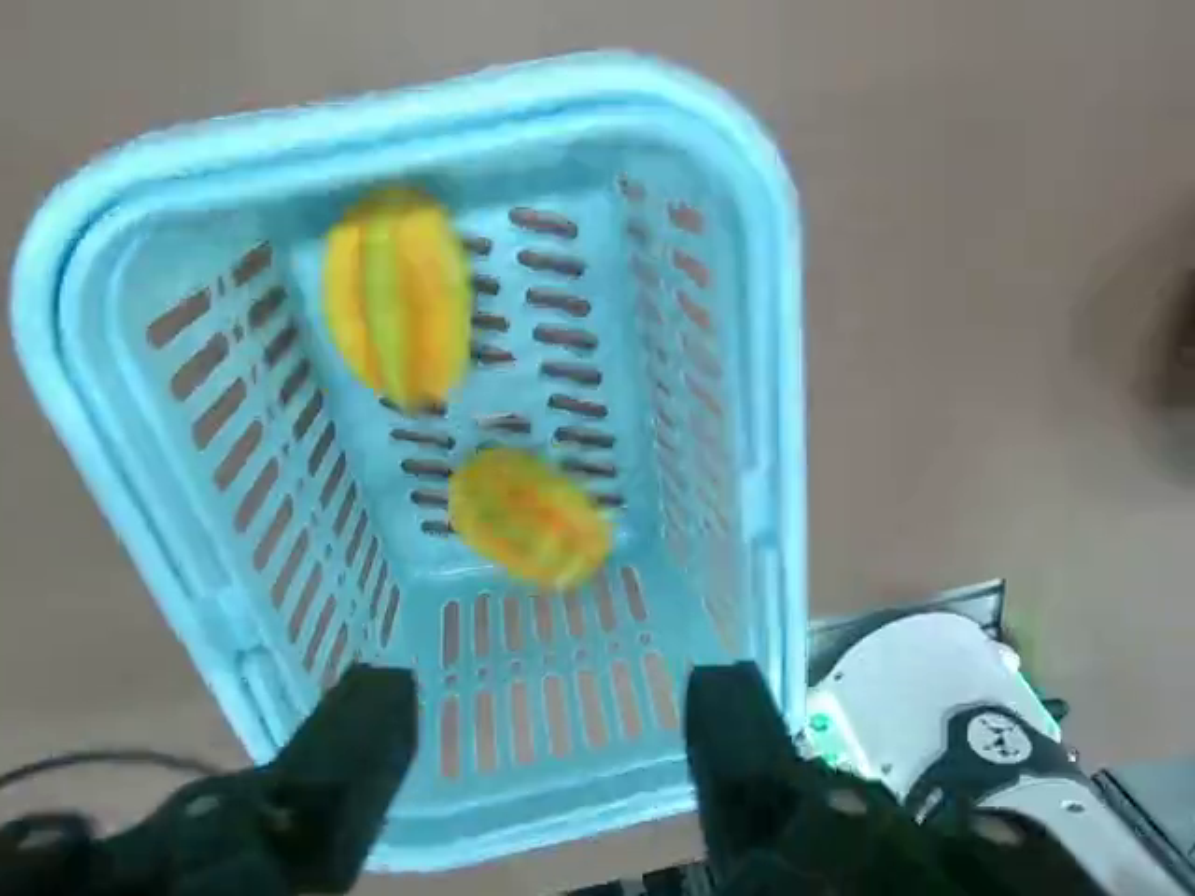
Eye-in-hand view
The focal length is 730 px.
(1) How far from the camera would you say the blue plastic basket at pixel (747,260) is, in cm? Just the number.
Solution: 22.7
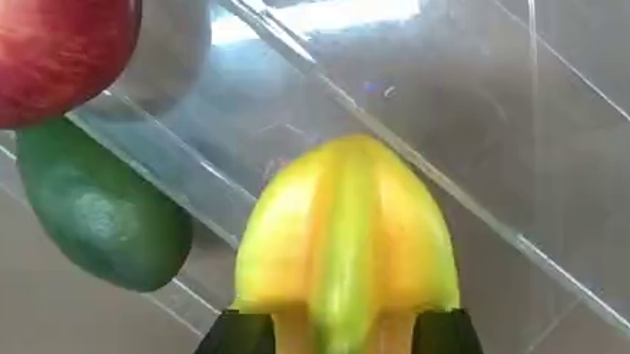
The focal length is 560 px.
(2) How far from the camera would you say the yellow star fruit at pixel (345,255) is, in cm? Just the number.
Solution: 14.8
